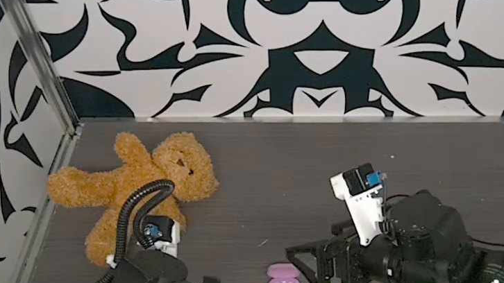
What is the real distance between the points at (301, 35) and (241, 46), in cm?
13.0
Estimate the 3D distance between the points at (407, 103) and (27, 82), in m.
0.847
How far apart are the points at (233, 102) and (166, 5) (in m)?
0.281
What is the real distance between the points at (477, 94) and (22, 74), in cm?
100.7
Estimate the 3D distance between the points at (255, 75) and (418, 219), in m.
0.752
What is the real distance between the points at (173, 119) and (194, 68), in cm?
15.6
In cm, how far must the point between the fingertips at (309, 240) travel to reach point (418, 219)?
21.7
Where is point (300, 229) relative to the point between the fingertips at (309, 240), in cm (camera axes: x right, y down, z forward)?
-0.9, 2.0, 33.8
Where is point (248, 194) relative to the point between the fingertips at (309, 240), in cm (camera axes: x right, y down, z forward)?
-11.9, -4.9, 39.0
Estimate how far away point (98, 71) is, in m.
1.173
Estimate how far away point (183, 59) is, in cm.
115.0
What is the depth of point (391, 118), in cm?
128.8
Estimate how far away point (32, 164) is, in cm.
113.7
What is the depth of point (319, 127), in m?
1.274
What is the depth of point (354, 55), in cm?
115.4
